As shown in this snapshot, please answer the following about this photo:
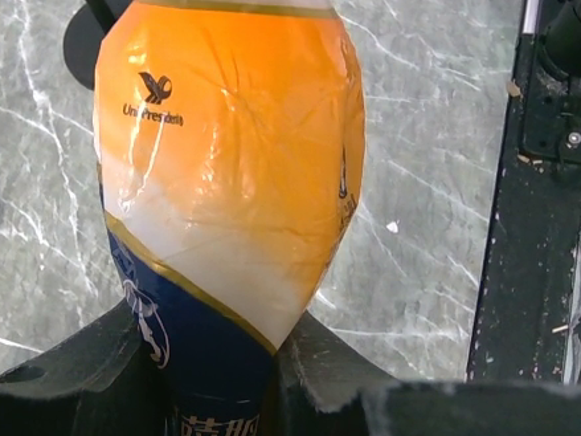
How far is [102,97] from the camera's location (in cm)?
8.4

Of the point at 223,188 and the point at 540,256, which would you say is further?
the point at 540,256

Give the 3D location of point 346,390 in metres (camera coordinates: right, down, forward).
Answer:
(0.007, 0.023, 0.070)

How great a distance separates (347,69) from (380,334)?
1.132 ft

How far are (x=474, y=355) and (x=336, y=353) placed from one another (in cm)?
34.3

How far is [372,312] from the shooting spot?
0.412 m

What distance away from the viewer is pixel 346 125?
3.35 inches

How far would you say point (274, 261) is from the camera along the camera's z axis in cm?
8.0

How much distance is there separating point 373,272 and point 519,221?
0.121 metres

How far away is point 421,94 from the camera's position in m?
0.466

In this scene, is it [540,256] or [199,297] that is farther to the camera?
[540,256]

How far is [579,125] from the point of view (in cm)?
43.6

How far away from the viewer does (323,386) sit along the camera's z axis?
72 mm

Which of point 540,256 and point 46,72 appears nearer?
point 540,256

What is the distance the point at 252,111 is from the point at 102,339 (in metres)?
0.049

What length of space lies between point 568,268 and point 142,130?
1.338 feet

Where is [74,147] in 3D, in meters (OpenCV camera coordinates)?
(-0.205, -0.067, 0.476)

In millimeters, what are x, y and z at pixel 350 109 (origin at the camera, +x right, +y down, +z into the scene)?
(10, -18, 86)

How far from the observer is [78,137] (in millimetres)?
479

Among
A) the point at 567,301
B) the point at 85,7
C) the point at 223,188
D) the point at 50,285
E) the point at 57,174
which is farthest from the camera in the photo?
the point at 85,7

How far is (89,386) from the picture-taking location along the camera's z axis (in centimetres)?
6.8

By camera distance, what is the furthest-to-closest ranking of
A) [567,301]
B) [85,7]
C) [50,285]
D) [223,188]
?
[85,7] > [50,285] > [567,301] > [223,188]

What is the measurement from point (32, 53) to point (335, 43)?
0.529m
